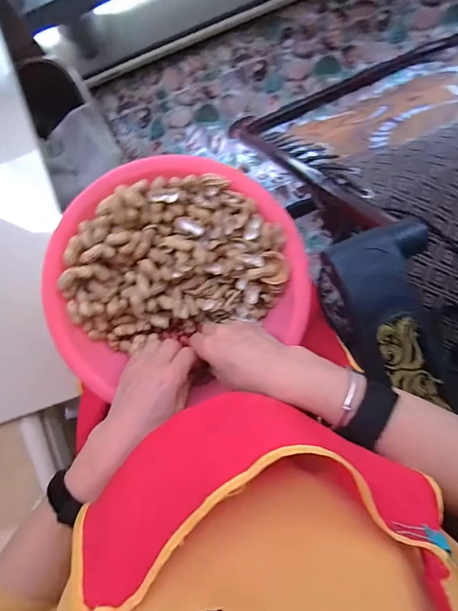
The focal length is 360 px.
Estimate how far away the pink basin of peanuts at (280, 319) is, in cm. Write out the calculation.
Edges: (43, 309), (299, 231)
Real size ≈ 28.8 cm
Apparent size = √((299 - 43)² + (309 - 231)²) = 268 px
Distance = focal length · real size / apparent size = 360 · 28.8 / 268 = 38.7 cm
